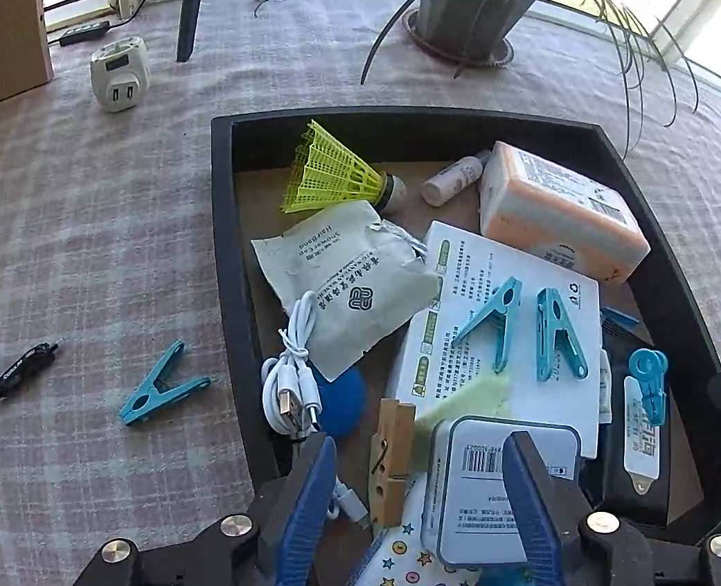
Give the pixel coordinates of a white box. (x=473, y=273)
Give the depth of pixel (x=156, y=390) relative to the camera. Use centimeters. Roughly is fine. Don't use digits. twenty centimetres
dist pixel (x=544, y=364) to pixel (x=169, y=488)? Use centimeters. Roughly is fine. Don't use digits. twenty-one centimetres
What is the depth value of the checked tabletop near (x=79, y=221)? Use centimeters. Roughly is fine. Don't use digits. twenty-four centimetres
